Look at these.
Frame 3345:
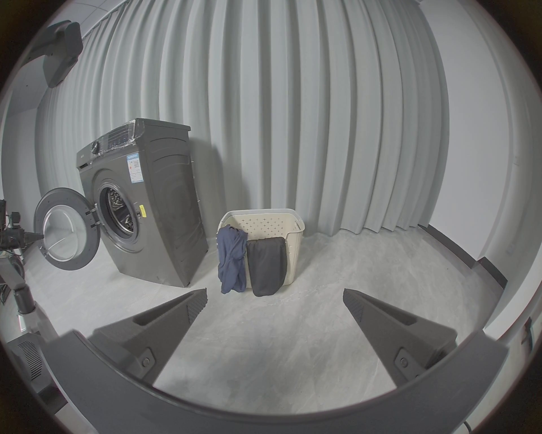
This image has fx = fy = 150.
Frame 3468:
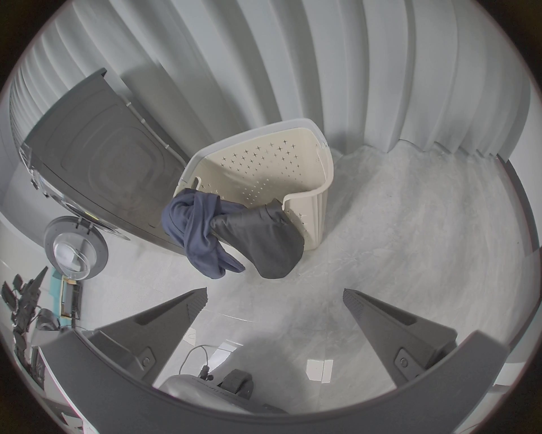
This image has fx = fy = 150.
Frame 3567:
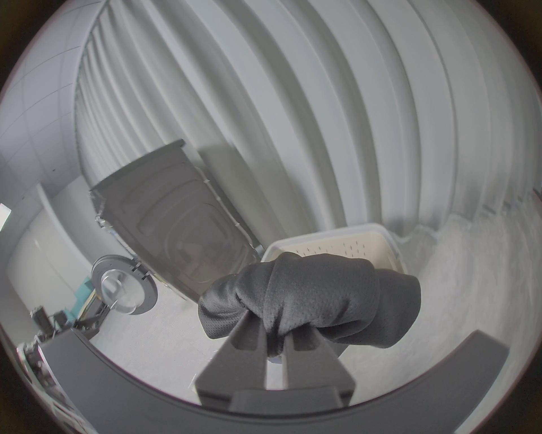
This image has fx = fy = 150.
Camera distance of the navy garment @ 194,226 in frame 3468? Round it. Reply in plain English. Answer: 28 cm, roughly.
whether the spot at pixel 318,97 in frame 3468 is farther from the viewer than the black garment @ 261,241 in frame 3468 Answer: Yep
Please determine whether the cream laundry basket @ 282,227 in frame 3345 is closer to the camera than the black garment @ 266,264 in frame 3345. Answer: Nope
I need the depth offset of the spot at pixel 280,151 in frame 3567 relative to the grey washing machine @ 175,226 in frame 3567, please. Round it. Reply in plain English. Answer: The gap is 16 cm.
